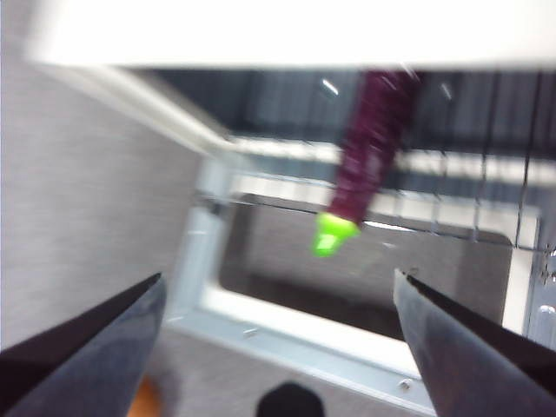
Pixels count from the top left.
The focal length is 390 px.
* **pixel x=36, y=368 observed depth:** 7 cm
* **point-to-point distance pixel x=58, y=362–pixel x=201, y=228:** 28 cm
* **pixel x=58, y=362 z-depth:** 8 cm
* **estimated 3D distance, pixel x=468, y=92 to pixel x=62, y=389:** 28 cm
* **pixel x=62, y=389 distance to camera:** 8 cm
* **lens-to-pixel x=201, y=228 distance:** 35 cm
* **measured depth of pixel x=448, y=62:** 13 cm
